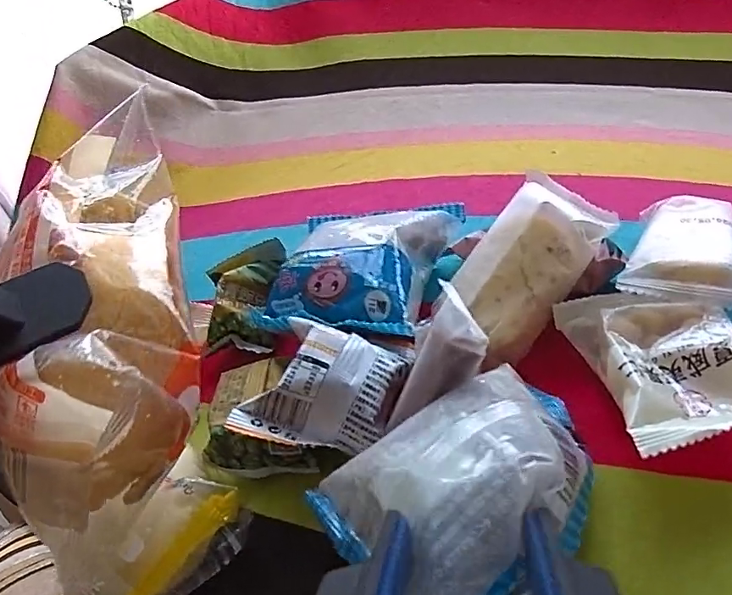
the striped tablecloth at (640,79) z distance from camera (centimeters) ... 33.5
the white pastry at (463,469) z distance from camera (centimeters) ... 11.0
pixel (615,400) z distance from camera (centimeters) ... 14.8
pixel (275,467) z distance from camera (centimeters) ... 19.1
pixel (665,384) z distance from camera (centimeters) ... 13.9
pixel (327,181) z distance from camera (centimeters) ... 36.1
